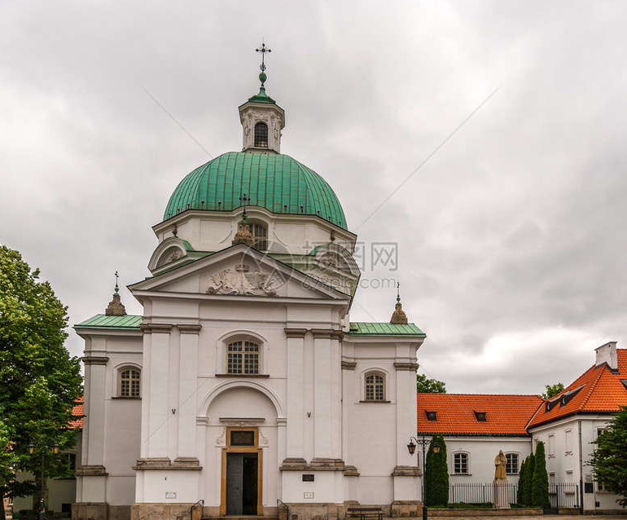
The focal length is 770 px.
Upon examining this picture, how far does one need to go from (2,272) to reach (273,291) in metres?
11.7

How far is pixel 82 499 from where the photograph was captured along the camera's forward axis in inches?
1360

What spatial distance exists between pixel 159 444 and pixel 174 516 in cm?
283

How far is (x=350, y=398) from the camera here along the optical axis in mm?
36995

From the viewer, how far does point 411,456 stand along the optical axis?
120ft

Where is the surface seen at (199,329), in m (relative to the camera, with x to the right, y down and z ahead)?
(-4.73, 2.88, 31.76)

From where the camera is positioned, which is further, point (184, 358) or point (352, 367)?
point (352, 367)

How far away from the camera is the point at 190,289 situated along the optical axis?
32.3 meters

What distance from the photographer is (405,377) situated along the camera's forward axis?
123ft

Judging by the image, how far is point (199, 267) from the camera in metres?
32.2

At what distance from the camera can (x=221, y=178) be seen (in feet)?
129

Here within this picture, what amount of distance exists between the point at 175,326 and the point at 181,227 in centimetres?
813

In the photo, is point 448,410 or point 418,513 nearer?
point 418,513

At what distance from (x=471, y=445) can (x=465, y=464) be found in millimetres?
1180

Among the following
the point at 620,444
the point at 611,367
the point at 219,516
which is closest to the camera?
the point at 219,516

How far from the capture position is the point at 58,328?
34055mm

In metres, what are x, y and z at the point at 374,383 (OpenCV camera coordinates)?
(2.99, 6.07, 37.71)

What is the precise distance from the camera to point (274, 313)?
3275 centimetres

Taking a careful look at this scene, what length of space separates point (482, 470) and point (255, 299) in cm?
2197

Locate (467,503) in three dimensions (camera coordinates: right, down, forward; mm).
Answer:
(8954, 14106, 44337)

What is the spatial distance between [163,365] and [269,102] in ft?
62.3

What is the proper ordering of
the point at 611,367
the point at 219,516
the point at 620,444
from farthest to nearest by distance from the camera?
the point at 611,367 > the point at 620,444 > the point at 219,516

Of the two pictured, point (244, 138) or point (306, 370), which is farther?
point (244, 138)
